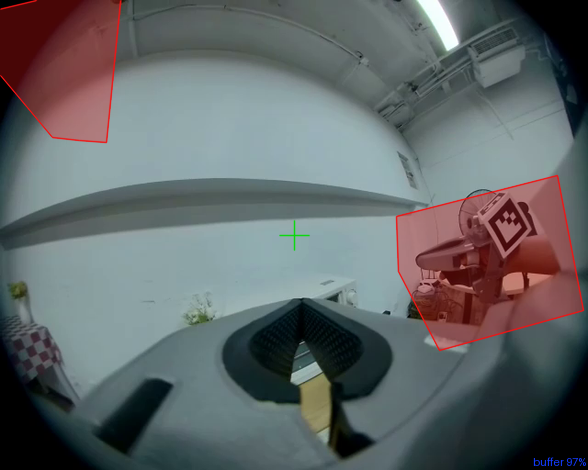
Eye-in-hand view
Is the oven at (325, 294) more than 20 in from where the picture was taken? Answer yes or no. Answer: No
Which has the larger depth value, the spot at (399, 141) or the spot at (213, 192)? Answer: The spot at (399, 141)
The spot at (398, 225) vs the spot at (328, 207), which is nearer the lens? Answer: The spot at (328, 207)
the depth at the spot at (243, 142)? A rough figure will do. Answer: 23 in
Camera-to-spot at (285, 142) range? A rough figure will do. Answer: 27 in
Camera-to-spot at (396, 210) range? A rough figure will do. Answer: 56 in
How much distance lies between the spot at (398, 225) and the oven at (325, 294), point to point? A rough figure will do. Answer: 59 in
